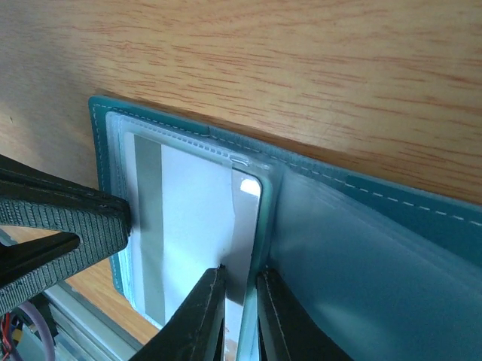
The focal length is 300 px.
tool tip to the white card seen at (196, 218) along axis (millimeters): 9
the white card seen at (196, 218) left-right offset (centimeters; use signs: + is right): -1.4
